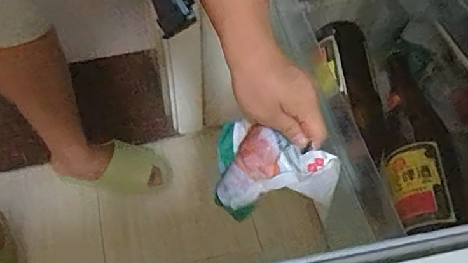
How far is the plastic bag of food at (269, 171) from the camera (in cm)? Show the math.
Opposite edges: (219, 170), (340, 170)
Real span ≈ 12.2 cm
Span in pixels = 340 − 219 = 121 px
Focal length ≈ 440 px
Depth = focal length × real span ÷ span in pixels = 440 × 12.2 ÷ 121 = 44.4 cm
